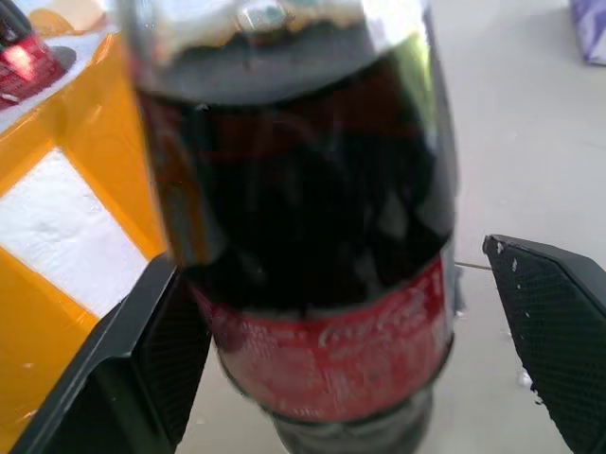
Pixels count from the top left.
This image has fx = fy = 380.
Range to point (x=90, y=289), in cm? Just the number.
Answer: 14.7
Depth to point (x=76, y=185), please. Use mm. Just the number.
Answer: 138
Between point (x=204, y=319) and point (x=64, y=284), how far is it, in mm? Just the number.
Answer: 94
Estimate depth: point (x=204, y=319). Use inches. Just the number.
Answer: 2.8
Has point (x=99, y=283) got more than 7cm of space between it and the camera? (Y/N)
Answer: Y
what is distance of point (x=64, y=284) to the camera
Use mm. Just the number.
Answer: 137
